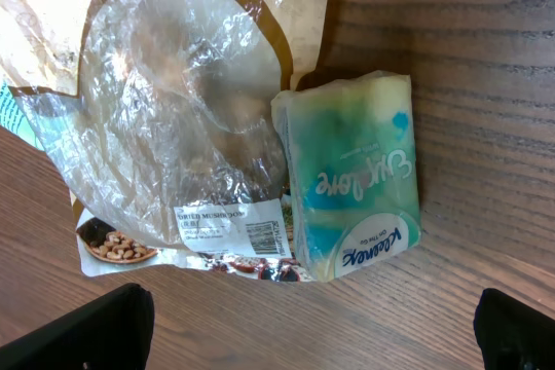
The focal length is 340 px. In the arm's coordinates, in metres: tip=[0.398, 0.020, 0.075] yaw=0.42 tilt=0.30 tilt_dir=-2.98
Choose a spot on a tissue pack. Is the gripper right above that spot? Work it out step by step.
Tissue pack: at (356, 176)
Where the gripper would land: (333, 244)
Error right in the image ≈ 0.006 m
Error up in the image ≈ 0.025 m
Image right, in the arm's axes = (cos(yaw), sin(yaw)) = (cos(0.42), sin(0.42)) = (0.913, 0.408)
Image up, in the arm's axes = (-sin(yaw), cos(yaw)) = (-0.408, 0.913)
Move = error right × image right + error up × image up = 0.006 × (0.913, 0.408) + 0.025 × (-0.408, 0.913) = (-0.005, 0.025) m
Goal = tip + move = (0.398, 0.020) + (-0.005, 0.025) = (0.393, 0.045) m
Length of the move = √((-0.005)² + 0.025²) = 0.025 m
Lined up (within 0.02 m)? 0.025 ≥ 0.02, so no
